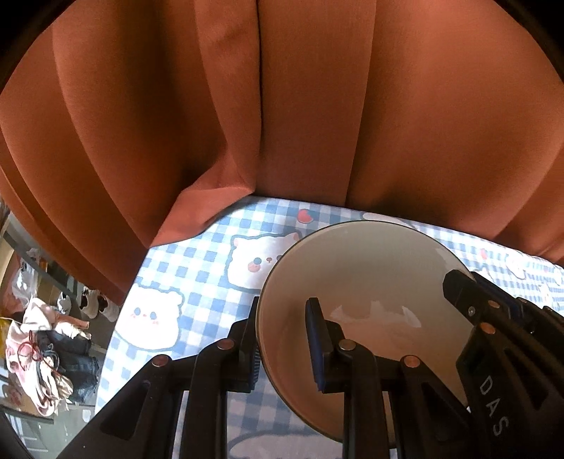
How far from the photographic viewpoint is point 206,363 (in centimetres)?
6.5

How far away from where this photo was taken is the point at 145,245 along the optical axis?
33.1 centimetres

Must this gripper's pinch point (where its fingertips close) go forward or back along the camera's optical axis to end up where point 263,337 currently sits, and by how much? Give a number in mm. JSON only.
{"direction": "back", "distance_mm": 41}

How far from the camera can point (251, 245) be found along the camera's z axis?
0.264 metres

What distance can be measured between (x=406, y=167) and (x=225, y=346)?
266 mm

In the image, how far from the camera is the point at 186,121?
0.853 feet

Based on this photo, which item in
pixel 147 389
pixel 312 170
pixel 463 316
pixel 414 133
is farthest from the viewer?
pixel 312 170

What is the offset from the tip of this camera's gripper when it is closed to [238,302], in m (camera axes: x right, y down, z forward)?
(-0.049, 0.024, 0.091)

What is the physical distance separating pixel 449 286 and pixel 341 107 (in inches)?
6.85

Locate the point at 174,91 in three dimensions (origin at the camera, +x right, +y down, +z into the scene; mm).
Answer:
(-151, -212, 213)

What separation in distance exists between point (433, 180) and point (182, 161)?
37.4 cm

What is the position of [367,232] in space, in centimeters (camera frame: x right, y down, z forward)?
(5.2, -0.9, 12.9)

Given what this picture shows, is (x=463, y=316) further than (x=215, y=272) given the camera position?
No

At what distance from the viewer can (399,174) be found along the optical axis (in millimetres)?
237

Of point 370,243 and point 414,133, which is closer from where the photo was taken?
point 370,243

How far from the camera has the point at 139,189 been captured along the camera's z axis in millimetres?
259

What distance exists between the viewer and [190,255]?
0.829 ft

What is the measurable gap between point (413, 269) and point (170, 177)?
1.114ft

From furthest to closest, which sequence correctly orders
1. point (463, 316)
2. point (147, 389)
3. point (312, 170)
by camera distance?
point (312, 170) > point (463, 316) > point (147, 389)

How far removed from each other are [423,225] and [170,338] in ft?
1.239

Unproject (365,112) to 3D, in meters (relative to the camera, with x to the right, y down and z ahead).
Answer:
(0.081, -0.134, 0.176)

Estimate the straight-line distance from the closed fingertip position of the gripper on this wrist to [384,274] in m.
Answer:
0.070

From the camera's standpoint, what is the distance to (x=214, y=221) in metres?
0.283

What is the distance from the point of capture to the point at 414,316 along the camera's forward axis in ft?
0.420

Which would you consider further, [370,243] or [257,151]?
[257,151]

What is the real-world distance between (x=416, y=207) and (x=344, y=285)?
0.227 meters

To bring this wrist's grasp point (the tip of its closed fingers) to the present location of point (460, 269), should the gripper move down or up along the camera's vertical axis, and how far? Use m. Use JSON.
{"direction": "up", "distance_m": 0.021}
